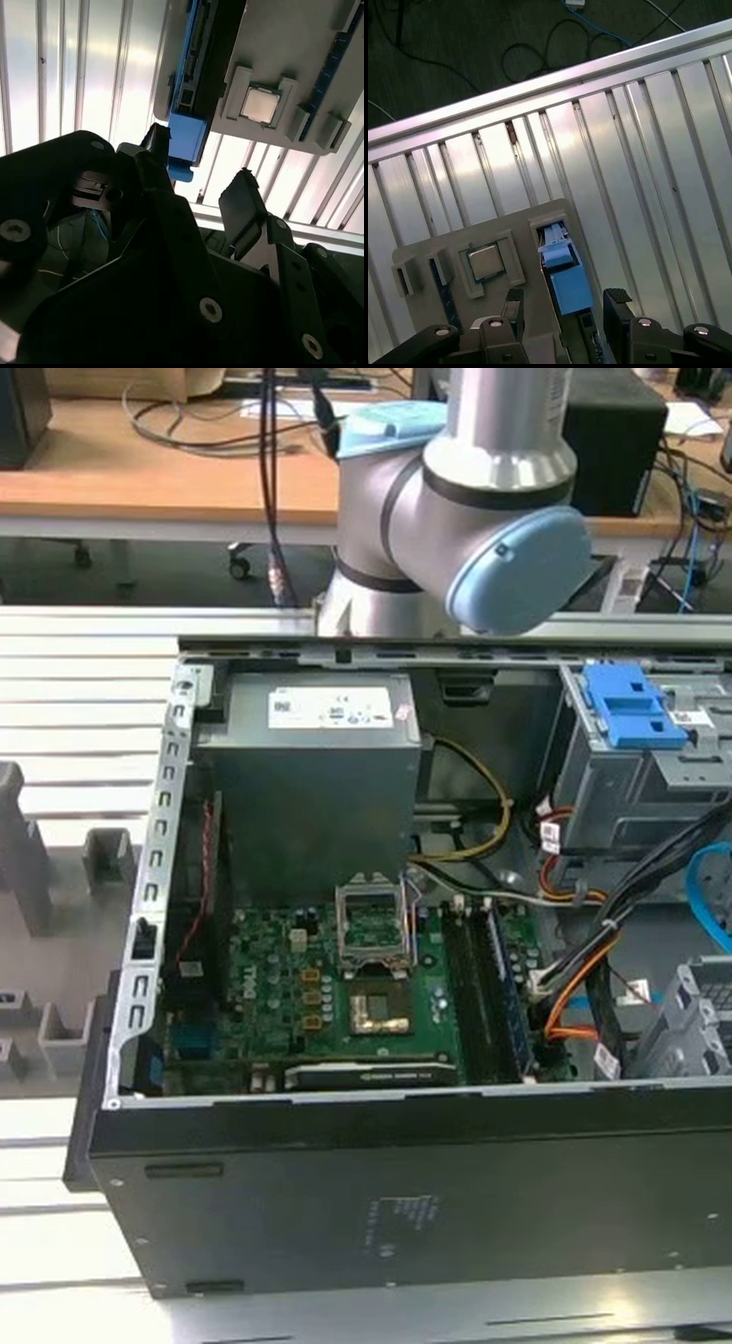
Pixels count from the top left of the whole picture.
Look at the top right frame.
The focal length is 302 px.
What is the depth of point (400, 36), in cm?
115.8
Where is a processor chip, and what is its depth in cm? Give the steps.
Location: (487, 262)
Endpoints: (481, 248), (491, 277)
Size in pixels = sqrt((491 - 481)**2 + (277 - 248)**2) = 31 px
Actual size ~ 3.3 cm
Depth = focal length * actual size / size in pixels = 302 * 3.3 / 31 = 32.1 cm
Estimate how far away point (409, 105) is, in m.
1.169
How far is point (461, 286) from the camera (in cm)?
33.5
